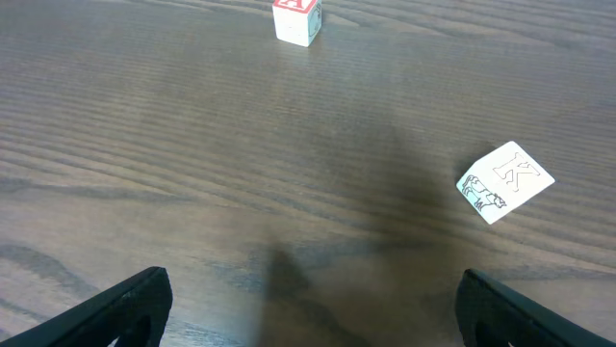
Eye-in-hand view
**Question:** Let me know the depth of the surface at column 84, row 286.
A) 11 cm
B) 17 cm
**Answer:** B

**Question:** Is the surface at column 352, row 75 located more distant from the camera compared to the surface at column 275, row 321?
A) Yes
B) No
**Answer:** A

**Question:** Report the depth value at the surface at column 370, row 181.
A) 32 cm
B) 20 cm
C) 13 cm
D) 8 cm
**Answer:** B

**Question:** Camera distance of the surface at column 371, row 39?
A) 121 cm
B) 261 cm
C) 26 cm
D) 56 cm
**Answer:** C

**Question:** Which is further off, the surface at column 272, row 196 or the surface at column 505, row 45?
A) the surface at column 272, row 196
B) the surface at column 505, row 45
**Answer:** B

